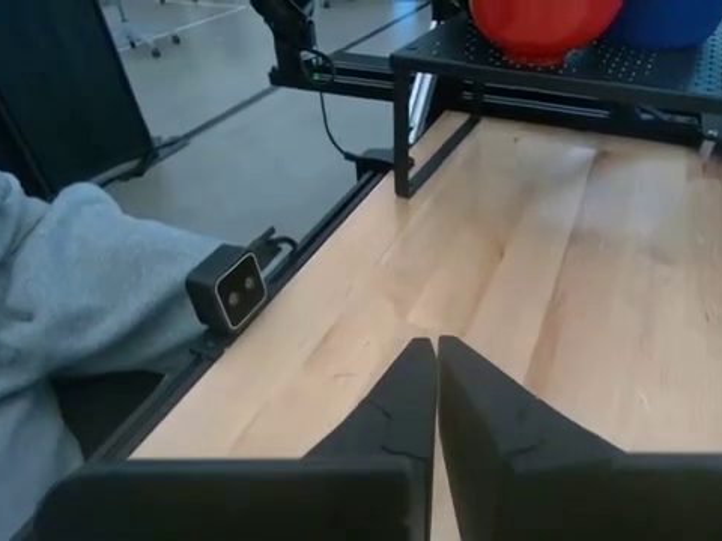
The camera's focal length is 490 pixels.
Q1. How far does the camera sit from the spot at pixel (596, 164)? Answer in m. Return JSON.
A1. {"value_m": 0.516}

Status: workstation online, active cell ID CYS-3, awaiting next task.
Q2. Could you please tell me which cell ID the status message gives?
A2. CYS-3

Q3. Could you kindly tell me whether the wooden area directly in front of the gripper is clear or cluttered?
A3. The wooden area directly in front of the gripper is clear.

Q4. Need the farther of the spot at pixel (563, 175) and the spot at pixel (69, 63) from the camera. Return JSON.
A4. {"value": "spot at pixel (69, 63)"}

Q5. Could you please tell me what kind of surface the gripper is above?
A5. A light wooden tabletop

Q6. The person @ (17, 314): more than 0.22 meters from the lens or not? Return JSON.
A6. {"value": true}

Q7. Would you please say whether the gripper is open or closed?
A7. Closed, or very nearly so

